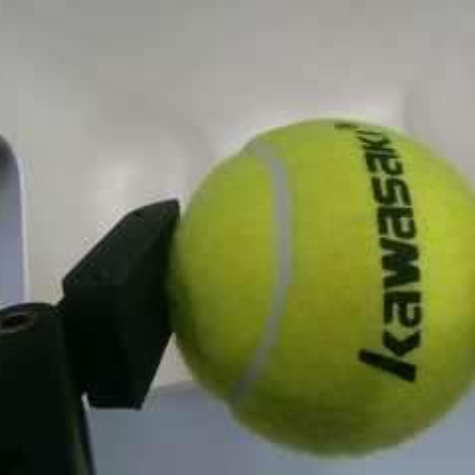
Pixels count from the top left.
Query: Does the yellow-green tennis ball at (335, 287) fit in 1 in of space side to side?
Result: no
Query: Could you tell me how far apart the white plastic bin at (133, 109) and the yellow-green tennis ball at (335, 287) really are, in inches? No need to be exact.
Result: 10
